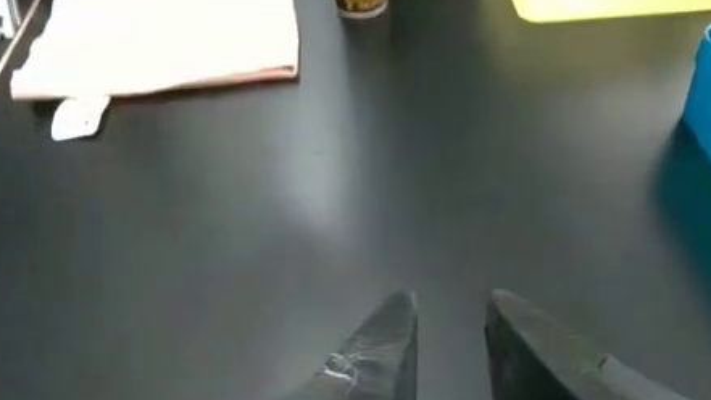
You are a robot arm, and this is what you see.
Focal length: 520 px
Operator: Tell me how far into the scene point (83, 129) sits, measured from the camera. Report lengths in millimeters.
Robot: 428 millimeters
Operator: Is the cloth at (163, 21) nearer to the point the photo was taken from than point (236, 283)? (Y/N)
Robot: N
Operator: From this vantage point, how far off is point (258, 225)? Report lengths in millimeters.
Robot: 350 millimeters
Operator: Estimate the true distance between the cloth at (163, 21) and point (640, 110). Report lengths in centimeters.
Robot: 41.0 centimeters
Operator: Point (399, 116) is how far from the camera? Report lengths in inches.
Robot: 15.9 inches
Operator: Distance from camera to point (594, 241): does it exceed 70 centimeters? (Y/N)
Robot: N
